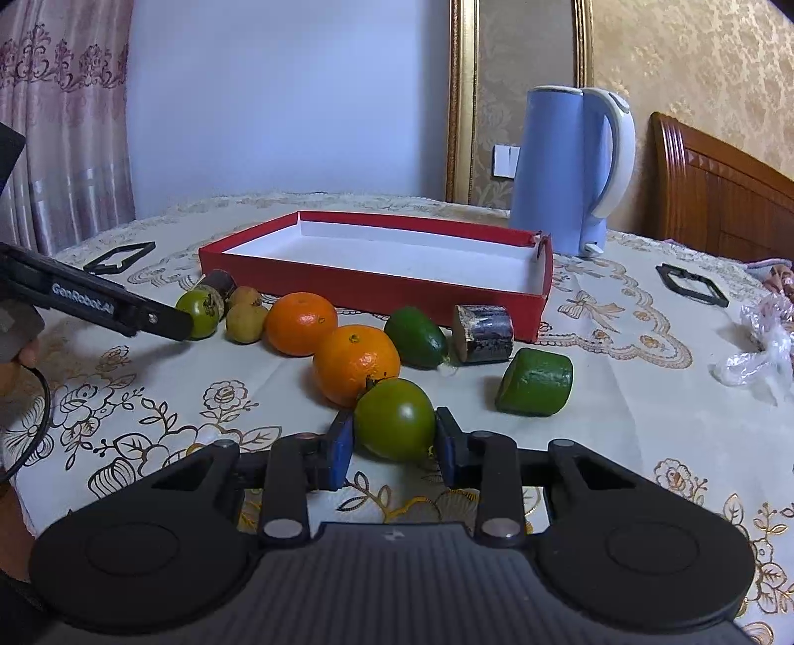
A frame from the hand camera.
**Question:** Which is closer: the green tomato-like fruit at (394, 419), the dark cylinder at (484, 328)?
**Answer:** The green tomato-like fruit, I think.

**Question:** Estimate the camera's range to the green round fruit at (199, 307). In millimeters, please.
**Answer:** It's about 233mm away.

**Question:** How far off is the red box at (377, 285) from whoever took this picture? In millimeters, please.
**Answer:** Somewhere near 265mm.

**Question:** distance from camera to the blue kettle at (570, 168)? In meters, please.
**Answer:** Roughly 0.40m from the viewpoint.

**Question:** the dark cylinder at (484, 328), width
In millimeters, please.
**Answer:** Maybe 37mm.

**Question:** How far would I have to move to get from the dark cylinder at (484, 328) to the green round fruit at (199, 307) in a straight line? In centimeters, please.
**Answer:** Around 19cm.

